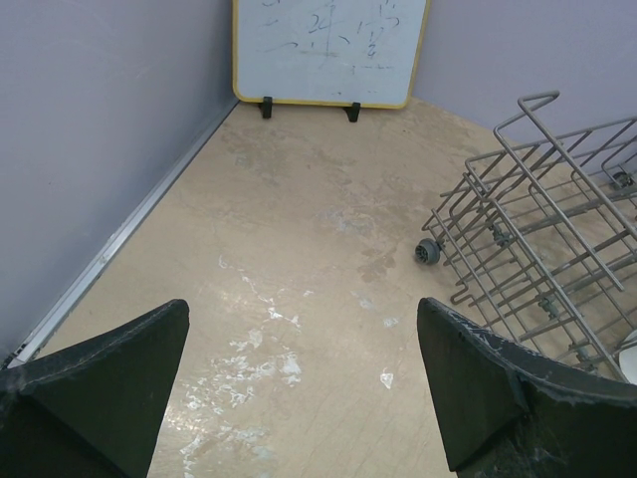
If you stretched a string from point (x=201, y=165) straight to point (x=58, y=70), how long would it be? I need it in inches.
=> 8.7 inches
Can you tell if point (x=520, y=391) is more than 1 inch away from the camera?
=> yes
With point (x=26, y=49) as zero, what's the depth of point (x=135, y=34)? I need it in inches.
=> 4.0 inches
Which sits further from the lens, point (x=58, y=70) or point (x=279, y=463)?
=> point (x=279, y=463)
